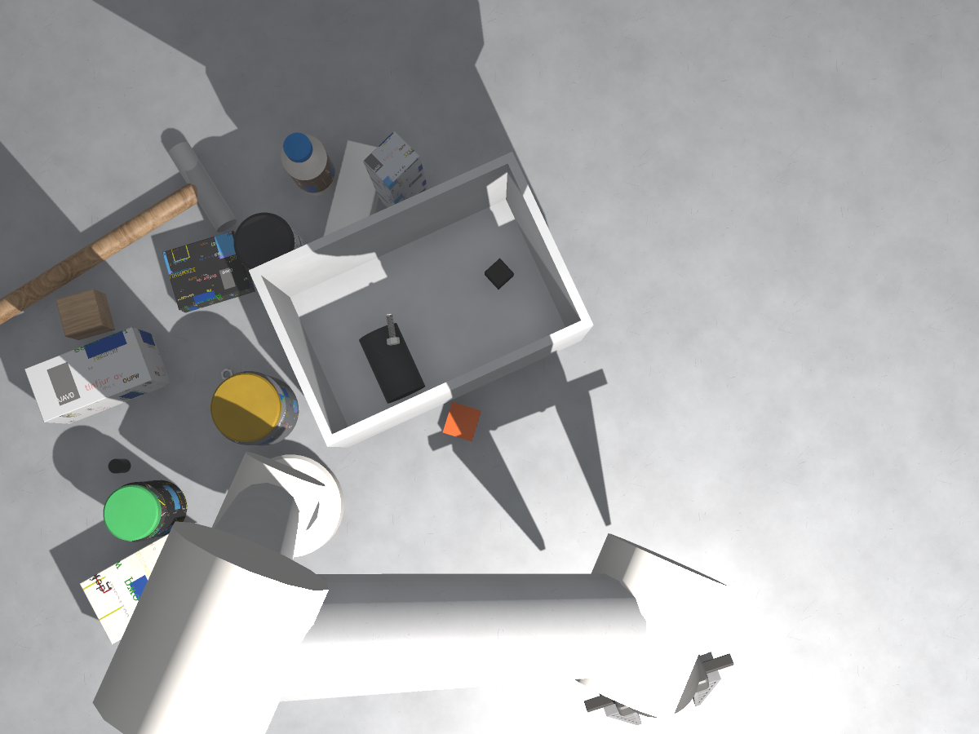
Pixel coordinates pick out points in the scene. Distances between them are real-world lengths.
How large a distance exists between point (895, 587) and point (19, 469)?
3.379 ft

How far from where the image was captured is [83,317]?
1281mm

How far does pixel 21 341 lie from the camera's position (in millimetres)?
1324

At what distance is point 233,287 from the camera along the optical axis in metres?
1.298

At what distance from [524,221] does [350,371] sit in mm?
273

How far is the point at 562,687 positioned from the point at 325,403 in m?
0.429

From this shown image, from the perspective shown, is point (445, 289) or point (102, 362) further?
point (445, 289)

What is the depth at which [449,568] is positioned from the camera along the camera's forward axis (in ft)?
4.275

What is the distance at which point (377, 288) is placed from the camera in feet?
4.346

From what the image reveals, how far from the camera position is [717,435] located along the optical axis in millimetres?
1314

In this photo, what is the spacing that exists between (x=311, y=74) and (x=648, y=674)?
888 mm

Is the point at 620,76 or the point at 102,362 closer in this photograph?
the point at 102,362

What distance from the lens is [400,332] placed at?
129.1cm

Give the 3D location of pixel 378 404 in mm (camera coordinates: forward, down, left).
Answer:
(1314, 44, 130)

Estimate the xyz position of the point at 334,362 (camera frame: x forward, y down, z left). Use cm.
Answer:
(131.8, -0.5, 18.3)

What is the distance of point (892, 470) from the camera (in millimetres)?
1310

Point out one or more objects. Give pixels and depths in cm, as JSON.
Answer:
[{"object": "hammer", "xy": [129, 232], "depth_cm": 130.8}, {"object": "cube", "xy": [498, 273], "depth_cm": 130.1}]

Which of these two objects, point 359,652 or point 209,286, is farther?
point 209,286
